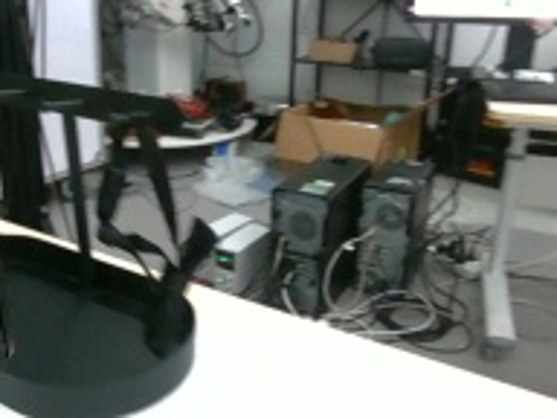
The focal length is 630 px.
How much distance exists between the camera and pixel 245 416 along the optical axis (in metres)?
0.421

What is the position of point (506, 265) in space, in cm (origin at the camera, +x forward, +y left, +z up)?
(221.3, -77.5, -19.4)

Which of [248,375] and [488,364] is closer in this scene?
[248,375]

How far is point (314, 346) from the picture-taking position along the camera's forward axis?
50.0cm

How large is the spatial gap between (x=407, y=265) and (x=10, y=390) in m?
1.613

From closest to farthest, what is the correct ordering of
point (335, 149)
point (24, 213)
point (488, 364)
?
point (24, 213), point (488, 364), point (335, 149)

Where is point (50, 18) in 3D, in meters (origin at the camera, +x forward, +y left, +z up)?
(2.303, 0.853, 0.712)

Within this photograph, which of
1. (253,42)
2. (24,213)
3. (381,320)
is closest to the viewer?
(24,213)

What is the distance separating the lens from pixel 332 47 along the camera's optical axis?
324.4cm

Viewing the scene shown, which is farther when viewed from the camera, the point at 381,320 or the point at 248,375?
the point at 381,320

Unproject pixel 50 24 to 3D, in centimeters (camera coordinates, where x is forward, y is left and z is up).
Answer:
(230.7, 85.5, 69.1)

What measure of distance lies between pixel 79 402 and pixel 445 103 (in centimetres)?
272.0

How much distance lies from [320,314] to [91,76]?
1.435 metres

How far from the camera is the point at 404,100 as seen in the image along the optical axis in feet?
11.033

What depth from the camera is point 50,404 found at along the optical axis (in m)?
0.397

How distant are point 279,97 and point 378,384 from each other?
128.85 inches

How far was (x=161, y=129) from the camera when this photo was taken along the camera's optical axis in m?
0.427

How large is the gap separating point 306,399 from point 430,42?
2788mm

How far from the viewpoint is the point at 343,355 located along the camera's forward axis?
49.2 centimetres

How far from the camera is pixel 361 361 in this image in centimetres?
48.7

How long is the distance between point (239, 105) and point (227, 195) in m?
0.888

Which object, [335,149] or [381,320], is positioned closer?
[381,320]

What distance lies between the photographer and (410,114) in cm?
282.1
